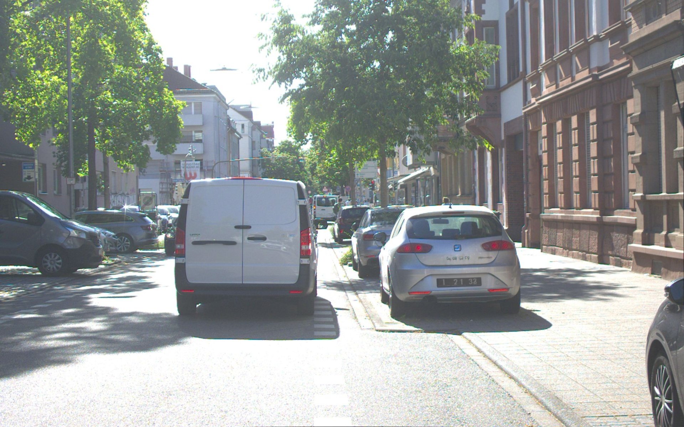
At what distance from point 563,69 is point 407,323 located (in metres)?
17.8

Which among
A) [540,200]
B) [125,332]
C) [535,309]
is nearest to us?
[125,332]

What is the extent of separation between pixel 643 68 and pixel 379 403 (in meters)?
16.8

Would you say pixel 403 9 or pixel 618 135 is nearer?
pixel 618 135

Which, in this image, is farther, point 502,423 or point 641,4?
point 641,4

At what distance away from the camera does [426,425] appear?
27.4ft

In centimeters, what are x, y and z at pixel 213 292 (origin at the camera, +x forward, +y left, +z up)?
(1554, 160, -105)

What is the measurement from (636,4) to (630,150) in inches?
121

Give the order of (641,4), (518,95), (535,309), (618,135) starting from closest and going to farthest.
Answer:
(535,309) < (641,4) < (618,135) < (518,95)

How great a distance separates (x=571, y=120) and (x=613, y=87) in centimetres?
398

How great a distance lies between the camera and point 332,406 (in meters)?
9.11

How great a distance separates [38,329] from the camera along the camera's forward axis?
1514 centimetres

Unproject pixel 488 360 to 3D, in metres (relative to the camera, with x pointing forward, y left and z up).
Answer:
(11.85, -1.45, -1.47)

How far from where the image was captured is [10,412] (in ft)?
28.8

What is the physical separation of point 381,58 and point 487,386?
2001 centimetres

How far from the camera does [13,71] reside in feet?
119

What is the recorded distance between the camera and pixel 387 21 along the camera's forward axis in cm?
2922

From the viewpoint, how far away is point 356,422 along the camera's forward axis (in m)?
8.47

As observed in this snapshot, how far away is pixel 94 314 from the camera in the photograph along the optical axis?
677 inches

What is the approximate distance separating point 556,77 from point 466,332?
19.6 metres

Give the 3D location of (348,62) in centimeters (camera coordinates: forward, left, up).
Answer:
(2993, -21, 358)

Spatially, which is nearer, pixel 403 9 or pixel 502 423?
pixel 502 423

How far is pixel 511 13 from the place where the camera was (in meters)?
41.2
